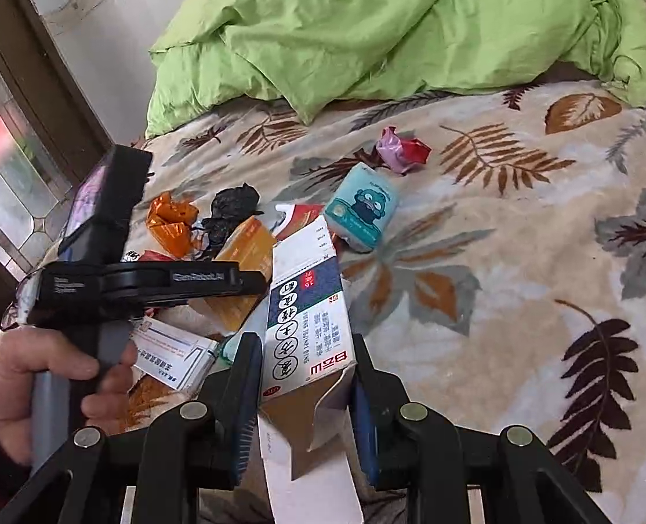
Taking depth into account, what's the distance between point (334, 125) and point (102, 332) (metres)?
0.434 m
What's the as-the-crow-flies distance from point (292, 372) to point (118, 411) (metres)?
0.143 m
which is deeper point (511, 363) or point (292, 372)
point (511, 363)
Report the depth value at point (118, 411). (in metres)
0.178 m
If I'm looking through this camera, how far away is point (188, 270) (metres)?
0.195 m
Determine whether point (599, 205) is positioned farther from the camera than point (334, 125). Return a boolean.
false
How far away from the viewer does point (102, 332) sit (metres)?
0.181 m
